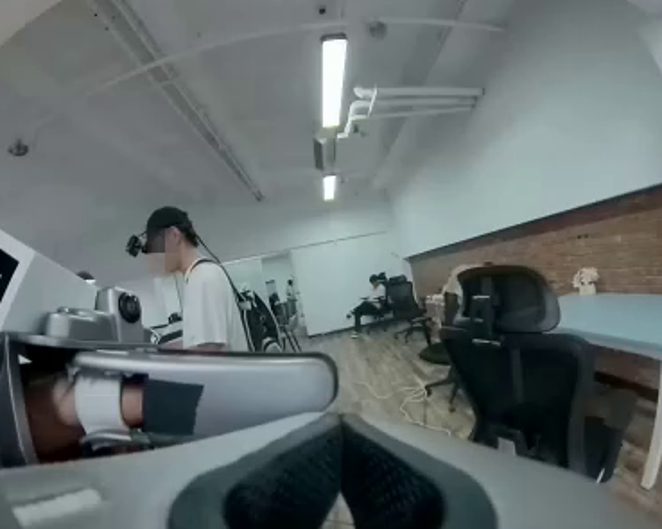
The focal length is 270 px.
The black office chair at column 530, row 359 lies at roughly 588 millimeters from the camera.
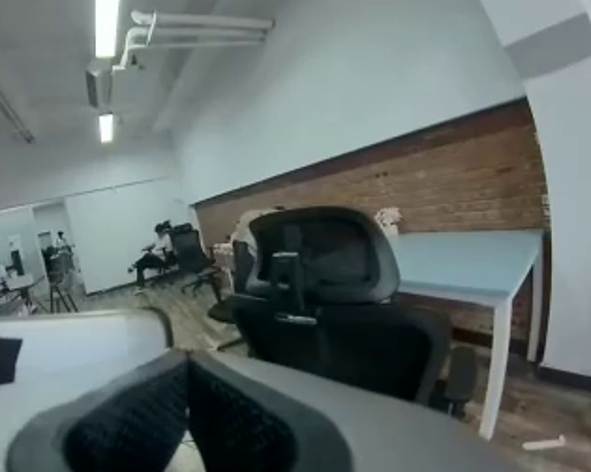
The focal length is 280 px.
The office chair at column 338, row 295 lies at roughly 560 millimeters from the camera.
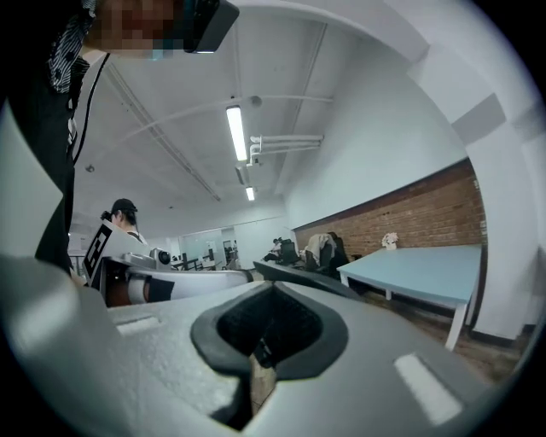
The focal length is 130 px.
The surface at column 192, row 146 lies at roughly 2413 millimeters from the camera.
